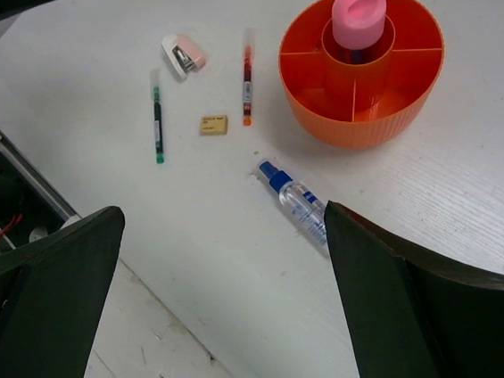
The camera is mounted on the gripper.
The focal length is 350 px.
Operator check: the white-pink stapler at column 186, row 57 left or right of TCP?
left
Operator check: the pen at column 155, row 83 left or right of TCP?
left
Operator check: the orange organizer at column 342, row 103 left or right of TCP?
right
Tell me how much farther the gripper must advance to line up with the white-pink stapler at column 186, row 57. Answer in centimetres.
33.6
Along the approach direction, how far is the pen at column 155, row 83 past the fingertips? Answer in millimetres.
332
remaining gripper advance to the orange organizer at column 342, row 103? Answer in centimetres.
20.2
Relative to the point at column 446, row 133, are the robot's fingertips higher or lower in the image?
lower
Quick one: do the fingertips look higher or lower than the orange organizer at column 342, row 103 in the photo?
lower
